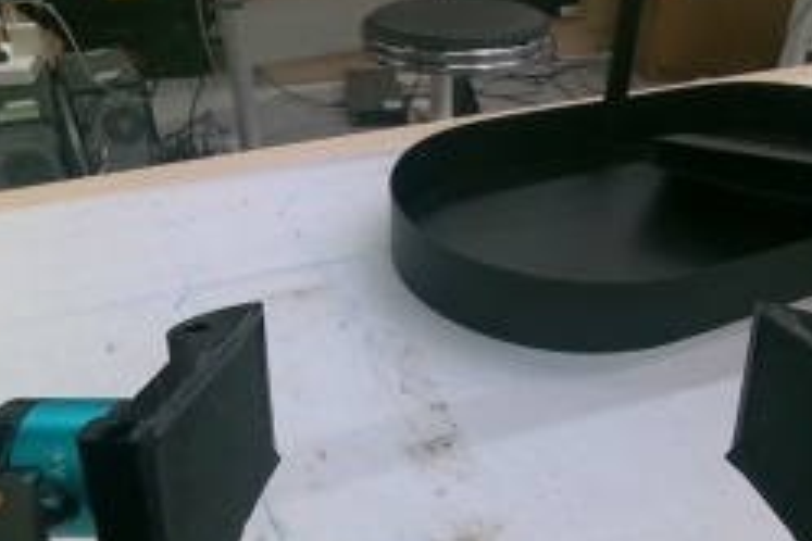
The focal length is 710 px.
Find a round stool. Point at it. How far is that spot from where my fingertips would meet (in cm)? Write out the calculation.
Where the fingertips would meet: at (504, 389), depth ≈ 11.4 cm
Round stool: at (441, 37), depth ≈ 104.8 cm
Forward = object depth - fingertip depth = 104.8 - 11.4 = 93.4 cm
Right of the fingertips ≈ -1.3 cm
Down from the fingertips ≈ -46.1 cm
Distance = sqrt(forward^2 + right^2 + down^2) = sqrt(93.4^2 + (-1.3)^2 + (-46.1)^2) = 104.2 cm
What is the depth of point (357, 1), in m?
1.806
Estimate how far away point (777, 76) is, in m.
0.527
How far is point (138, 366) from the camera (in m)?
0.247
